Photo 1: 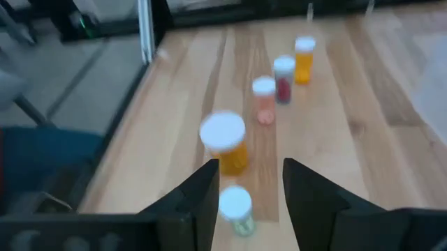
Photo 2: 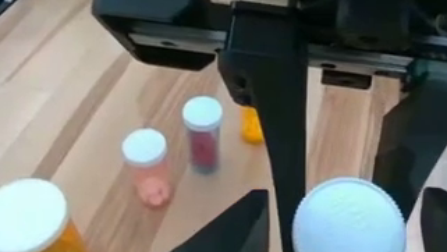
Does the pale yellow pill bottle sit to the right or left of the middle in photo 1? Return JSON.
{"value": "right"}
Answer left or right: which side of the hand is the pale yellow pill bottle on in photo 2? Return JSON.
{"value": "left"}
